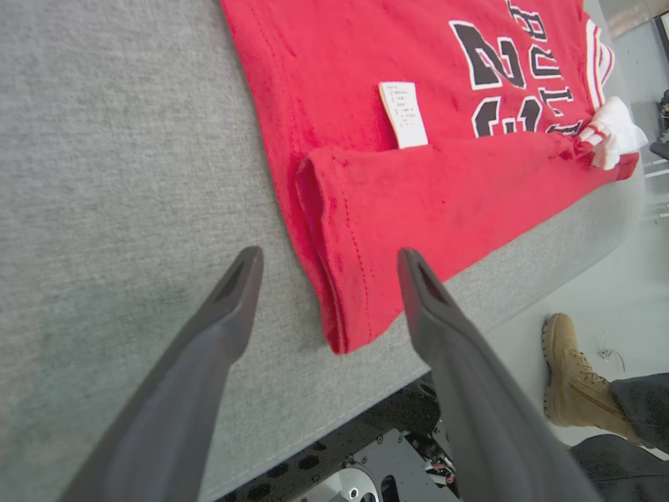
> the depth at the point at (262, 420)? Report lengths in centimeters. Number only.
13.6
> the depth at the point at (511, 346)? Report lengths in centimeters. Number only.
81.8
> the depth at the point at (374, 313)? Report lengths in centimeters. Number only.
15.0
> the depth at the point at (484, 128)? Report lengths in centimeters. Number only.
21.1
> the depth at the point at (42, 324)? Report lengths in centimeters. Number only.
9.0
